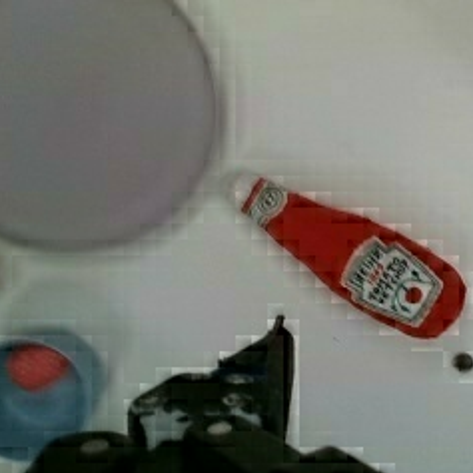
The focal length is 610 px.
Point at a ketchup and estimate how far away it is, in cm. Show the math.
Position in the image: (376, 268)
Opposite edges: (234, 191), (457, 315)
Size in pixels = √((457 - 234)² + (315 - 191)²) = 255 px
True size ≈ 21.0 cm
Depth = focal length · true size / size in pixels = 610 · 21.0 / 255 = 50.2 cm
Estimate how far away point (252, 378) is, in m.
0.125
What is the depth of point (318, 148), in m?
0.525
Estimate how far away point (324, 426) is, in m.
0.504
